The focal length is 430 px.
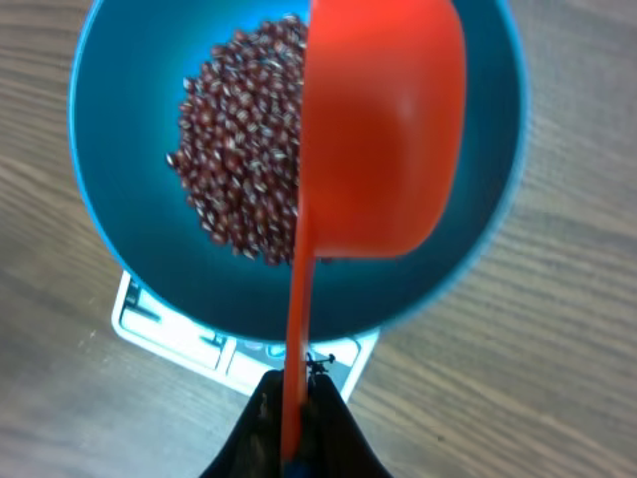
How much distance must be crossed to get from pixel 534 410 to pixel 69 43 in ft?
1.19

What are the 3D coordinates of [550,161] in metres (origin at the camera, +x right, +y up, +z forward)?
(0.130, 0.044, 0.243)

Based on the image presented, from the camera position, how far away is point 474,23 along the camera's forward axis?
0.505 ft

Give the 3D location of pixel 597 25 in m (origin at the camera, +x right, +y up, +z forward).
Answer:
(0.151, 0.115, 0.234)

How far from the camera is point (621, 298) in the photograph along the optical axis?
0.25 metres

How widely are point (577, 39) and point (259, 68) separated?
174mm

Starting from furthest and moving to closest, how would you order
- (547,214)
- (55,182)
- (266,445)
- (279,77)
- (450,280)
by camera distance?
(55,182) → (547,214) → (279,77) → (450,280) → (266,445)

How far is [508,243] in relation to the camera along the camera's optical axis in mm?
250

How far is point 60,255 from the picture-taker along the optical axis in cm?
27.7

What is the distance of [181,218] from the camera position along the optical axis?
0.672ft

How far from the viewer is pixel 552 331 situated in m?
0.25

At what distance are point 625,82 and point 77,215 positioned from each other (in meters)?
0.33

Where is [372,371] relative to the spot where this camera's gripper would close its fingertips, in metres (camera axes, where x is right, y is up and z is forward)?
(0.036, -0.047, 0.171)

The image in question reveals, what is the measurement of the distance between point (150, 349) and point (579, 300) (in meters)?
0.26

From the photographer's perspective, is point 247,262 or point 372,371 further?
point 372,371

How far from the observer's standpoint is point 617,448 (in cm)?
25.8

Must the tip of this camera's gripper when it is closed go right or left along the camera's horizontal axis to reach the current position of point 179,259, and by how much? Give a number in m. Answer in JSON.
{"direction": "left", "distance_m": 0.059}

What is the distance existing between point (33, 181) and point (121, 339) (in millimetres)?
118

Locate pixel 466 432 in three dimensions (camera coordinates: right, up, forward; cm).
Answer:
(9.0, -11.8, 26.5)

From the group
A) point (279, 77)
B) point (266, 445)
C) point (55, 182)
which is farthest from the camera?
point (55, 182)

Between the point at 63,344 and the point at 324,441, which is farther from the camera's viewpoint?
the point at 63,344

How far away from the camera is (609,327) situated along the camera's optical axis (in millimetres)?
250

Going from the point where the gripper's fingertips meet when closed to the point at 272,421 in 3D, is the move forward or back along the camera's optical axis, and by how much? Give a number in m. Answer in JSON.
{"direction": "back", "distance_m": 0.026}

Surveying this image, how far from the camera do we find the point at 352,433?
66 mm

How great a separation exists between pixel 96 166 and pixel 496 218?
0.503 ft

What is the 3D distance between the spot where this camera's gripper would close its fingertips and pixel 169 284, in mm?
97

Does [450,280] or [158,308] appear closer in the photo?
[450,280]
